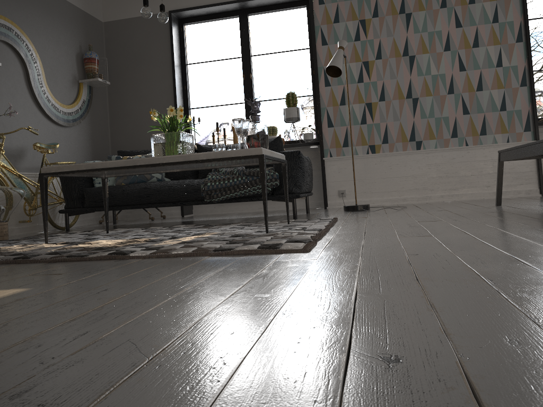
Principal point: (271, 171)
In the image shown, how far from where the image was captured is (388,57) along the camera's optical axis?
5.40 metres

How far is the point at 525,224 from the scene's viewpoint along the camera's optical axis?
237cm

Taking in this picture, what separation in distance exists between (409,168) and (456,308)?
4541 mm

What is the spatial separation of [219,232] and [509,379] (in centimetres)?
236

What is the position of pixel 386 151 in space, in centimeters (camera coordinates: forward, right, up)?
(538, 132, 23)

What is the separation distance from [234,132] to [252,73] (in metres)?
0.80

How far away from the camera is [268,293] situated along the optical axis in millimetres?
1191

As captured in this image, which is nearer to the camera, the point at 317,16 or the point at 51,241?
the point at 51,241

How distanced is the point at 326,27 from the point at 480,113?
201cm

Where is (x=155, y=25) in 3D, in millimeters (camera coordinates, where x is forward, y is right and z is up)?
(6027, -1495, 1880)

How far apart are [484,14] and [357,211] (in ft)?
8.92

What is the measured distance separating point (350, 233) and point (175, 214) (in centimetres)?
377

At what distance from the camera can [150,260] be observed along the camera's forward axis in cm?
199

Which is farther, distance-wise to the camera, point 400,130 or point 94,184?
point 400,130

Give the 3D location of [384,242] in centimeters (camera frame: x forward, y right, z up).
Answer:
(205, 49, -31)

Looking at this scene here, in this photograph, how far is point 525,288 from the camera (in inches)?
41.8

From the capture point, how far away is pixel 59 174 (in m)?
2.91

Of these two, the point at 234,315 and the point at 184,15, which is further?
the point at 184,15

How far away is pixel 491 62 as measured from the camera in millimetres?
5170

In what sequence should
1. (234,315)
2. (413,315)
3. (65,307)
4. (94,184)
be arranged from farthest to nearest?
(94,184)
(65,307)
(234,315)
(413,315)

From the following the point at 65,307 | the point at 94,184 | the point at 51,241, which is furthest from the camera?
the point at 94,184

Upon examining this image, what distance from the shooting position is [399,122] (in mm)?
5363

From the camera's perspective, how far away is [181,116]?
310 cm
